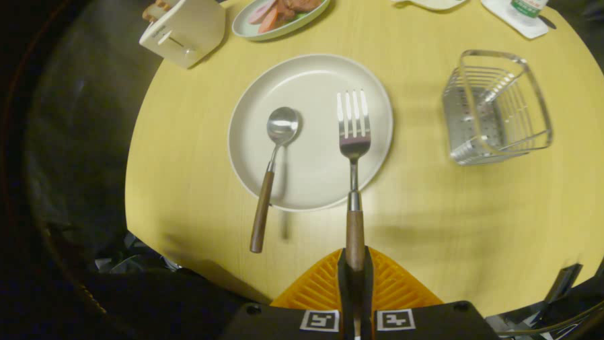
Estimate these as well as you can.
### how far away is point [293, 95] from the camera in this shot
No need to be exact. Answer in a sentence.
Looking through the camera, point [293, 95] is about 28 cm away.

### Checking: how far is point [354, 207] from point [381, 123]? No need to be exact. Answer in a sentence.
As the crow flies, point [354, 207] to point [381, 123] is 13 cm.

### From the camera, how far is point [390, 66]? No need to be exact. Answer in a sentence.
Relative to the camera, point [390, 66] sits at a depth of 25 cm.

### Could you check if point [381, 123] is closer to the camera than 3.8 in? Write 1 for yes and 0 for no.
0

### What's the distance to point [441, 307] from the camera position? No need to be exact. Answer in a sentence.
The range from the camera to point [441, 307] is 6 cm.

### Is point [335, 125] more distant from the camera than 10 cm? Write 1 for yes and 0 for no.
1

